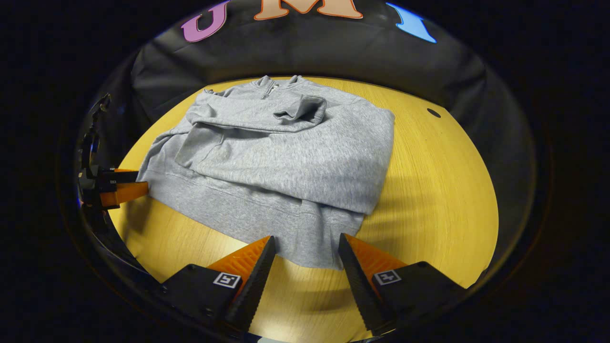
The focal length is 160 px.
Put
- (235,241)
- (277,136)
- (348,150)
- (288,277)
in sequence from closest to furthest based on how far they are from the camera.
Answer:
(288,277) < (235,241) < (348,150) < (277,136)

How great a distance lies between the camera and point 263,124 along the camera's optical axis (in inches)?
7.98

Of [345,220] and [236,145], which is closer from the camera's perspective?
[345,220]

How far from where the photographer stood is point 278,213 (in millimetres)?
151

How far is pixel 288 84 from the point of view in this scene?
36.0 centimetres

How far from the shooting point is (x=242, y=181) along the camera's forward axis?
0.159 metres

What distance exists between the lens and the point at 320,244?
0.126 metres

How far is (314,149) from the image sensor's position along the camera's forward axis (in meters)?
0.172

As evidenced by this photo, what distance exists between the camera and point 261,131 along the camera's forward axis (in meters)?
0.197

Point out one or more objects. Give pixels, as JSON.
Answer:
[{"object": "black cloth wall", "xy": [310, 52]}]

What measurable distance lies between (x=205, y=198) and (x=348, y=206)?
166 millimetres

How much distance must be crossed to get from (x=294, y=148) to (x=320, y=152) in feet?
0.115

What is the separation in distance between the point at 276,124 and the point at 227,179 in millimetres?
112

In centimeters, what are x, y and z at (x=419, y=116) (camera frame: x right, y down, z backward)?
(31.4, -18.5, -30.6)

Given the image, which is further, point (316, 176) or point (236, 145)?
point (236, 145)

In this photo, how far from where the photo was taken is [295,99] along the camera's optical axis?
311 millimetres

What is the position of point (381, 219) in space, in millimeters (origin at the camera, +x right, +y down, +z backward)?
(86, 56, -152)

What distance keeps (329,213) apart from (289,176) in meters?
0.058
